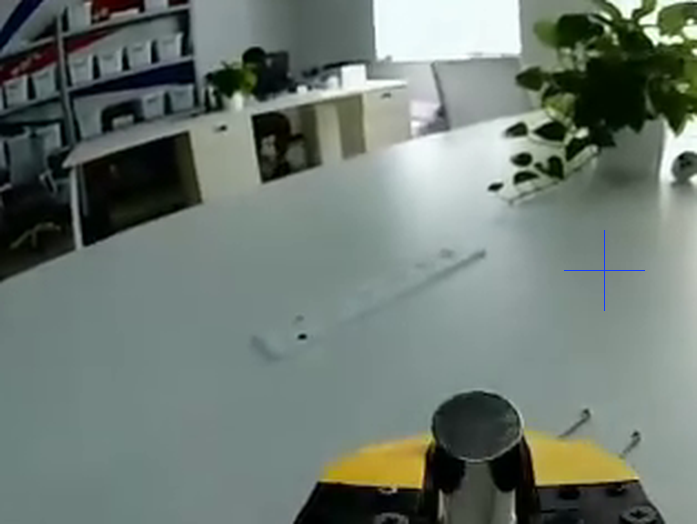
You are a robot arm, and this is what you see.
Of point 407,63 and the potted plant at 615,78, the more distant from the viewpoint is point 407,63.
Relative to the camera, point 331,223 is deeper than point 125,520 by 46 centimeters.
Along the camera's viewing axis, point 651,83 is 61 centimeters out.
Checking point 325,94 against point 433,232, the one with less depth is point 433,232.
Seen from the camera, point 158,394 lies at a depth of 41 centimeters.
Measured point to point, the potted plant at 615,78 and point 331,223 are 53 centimeters apart.
